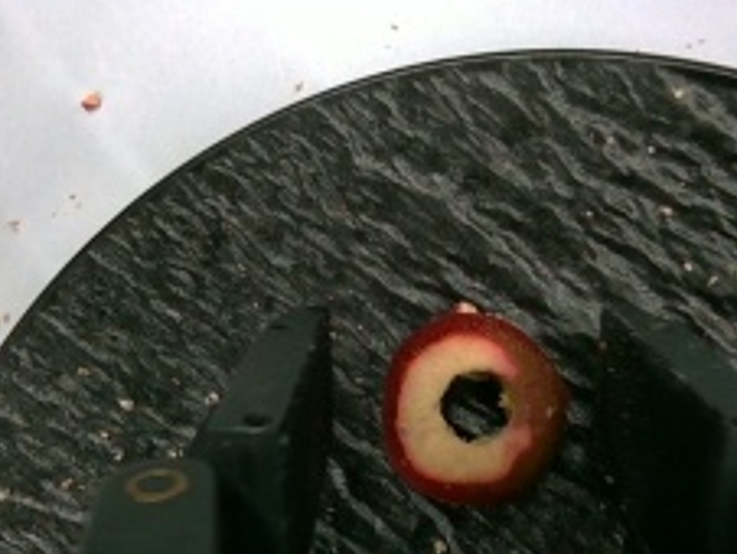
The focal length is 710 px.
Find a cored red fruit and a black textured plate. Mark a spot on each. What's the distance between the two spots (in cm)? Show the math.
Cored red fruit: pixel (477, 470), depth ≈ 10.2 cm
Black textured plate: pixel (526, 184), depth ≈ 11.9 cm
Gap in the image plane ≈ 4.5 cm
Depth gap = 11.9 - 10.2 = 1.7 cm
Straight-line distance = √(gap in the image plane² + depth gap²) = √(4.5² + 1.7²) = 4.8 cm
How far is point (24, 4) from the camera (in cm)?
16.7
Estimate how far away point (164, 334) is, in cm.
12.4
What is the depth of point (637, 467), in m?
0.09
